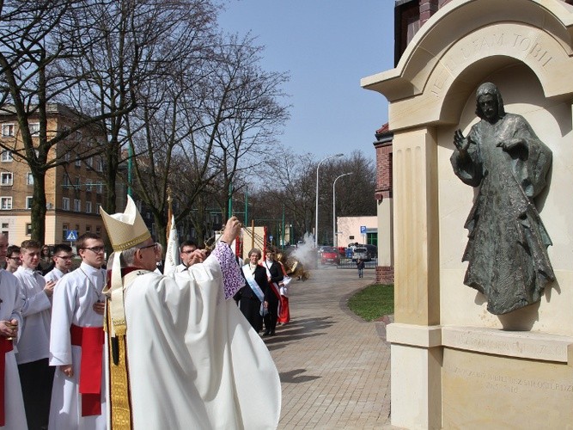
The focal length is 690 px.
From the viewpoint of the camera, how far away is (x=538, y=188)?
5.51 meters

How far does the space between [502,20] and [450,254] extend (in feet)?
6.84

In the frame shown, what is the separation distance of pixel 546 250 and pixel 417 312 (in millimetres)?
1303

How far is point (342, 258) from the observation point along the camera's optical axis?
197 ft

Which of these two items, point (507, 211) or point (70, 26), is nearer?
point (507, 211)

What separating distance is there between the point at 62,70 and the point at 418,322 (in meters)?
17.1

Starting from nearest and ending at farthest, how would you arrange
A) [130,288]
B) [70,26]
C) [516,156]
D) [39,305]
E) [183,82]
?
[130,288]
[516,156]
[39,305]
[70,26]
[183,82]

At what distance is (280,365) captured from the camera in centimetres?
1111

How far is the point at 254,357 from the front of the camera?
505cm

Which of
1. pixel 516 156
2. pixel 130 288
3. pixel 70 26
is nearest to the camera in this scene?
pixel 130 288

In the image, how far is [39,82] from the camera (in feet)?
58.2

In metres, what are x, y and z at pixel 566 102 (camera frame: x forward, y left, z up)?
(5.41, -2.22, 0.89)

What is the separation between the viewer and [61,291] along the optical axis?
20.2 feet

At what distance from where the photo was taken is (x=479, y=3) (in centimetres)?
563

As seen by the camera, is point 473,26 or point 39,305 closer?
point 473,26

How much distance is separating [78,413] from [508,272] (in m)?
3.87

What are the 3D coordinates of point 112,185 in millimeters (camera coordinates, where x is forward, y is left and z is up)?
(22748, 5730, 974)

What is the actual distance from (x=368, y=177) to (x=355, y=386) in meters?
67.4

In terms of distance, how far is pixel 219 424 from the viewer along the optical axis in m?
4.82

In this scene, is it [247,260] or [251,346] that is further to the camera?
[247,260]

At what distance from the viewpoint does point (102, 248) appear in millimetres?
6376

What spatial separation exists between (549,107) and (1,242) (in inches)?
191

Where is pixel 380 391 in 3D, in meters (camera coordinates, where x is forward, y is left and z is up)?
(8.65, -1.19, -2.22)
